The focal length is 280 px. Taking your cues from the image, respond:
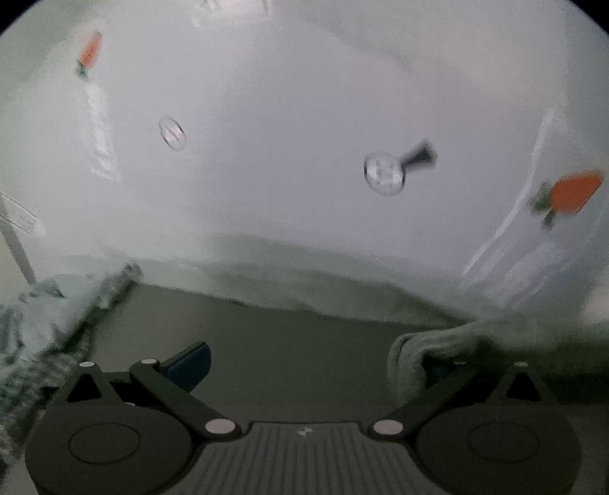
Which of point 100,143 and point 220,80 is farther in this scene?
point 100,143

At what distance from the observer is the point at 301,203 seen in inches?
10.75

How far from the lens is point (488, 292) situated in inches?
9.62

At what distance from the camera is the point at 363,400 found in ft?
0.649

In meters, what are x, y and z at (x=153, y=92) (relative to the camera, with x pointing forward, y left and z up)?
(0.229, 0.167, 0.203)

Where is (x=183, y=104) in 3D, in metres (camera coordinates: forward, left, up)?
(0.234, 0.126, 0.179)

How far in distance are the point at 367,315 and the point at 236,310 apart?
0.453ft

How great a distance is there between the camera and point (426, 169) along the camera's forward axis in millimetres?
213

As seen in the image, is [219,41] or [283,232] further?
[283,232]

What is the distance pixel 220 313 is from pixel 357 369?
16.0 cm

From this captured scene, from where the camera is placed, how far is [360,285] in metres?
0.300

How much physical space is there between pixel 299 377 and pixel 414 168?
0.203 metres

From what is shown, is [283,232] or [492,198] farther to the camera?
[283,232]

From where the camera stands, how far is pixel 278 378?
0.742 feet

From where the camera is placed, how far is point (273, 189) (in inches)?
10.72

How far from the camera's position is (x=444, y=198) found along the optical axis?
224mm

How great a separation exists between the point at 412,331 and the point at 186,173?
292 mm
